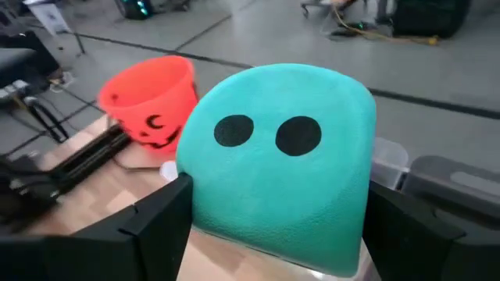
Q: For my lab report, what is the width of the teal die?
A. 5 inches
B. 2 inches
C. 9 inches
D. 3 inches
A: D. 3 inches
